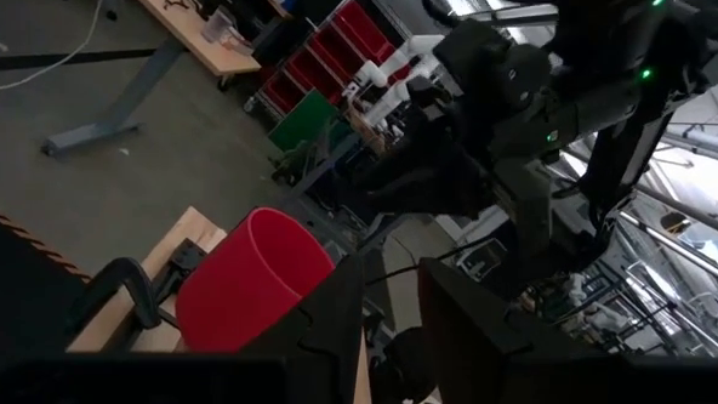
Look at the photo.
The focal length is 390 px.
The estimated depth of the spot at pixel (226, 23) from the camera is 168 centimeters.
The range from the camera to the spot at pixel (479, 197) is 27 centimeters.
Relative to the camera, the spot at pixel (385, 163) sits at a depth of 31 centimeters.
